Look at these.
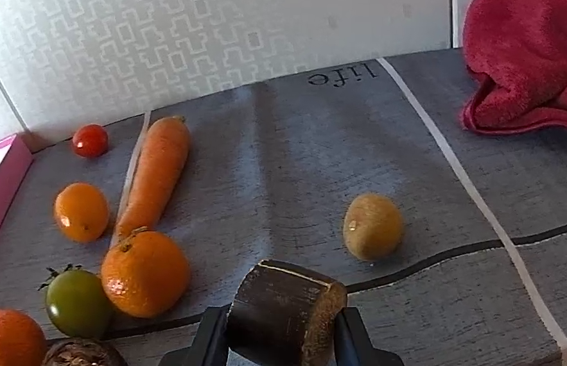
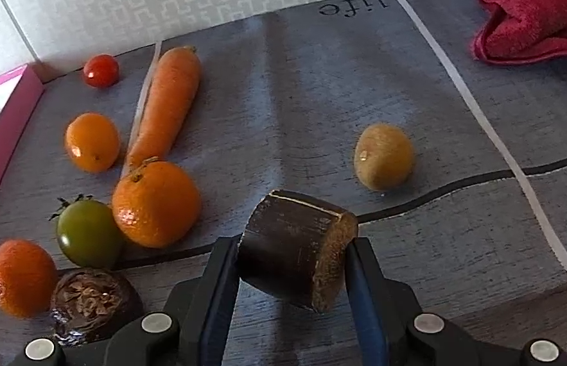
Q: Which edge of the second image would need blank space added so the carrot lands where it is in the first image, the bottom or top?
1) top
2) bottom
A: 1
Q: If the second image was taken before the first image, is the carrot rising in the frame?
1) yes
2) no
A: 2
